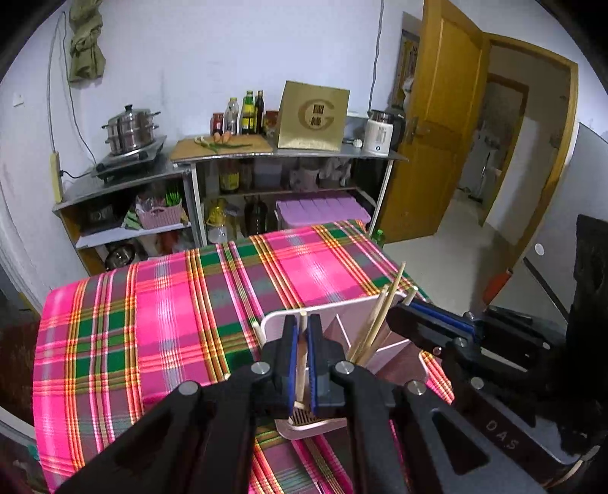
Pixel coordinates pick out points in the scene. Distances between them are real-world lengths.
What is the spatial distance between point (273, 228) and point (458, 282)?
1.421 m

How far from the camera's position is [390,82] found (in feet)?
3.891

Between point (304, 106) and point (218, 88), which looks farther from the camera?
point (218, 88)

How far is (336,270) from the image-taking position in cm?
44.0

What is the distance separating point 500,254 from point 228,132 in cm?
281.0

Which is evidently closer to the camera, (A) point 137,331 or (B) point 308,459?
(B) point 308,459

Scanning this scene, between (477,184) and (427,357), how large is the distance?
13.462 ft

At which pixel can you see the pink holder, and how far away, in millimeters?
[334,308], 208 millimeters

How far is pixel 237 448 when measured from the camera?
0.044 meters

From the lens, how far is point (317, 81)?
1.095m

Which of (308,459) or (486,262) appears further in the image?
(486,262)

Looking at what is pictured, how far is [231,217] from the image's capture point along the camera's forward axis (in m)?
1.349

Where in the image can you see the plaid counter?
[152,304]

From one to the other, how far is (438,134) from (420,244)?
0.927m

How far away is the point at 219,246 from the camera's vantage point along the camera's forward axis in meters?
0.460

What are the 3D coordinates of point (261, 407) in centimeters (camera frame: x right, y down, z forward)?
(-1.3, 4.9, 6.7)

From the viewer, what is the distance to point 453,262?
166.0cm

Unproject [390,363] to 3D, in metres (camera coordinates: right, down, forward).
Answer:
(0.101, 0.116, 0.232)

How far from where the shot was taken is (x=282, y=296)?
0.383 m
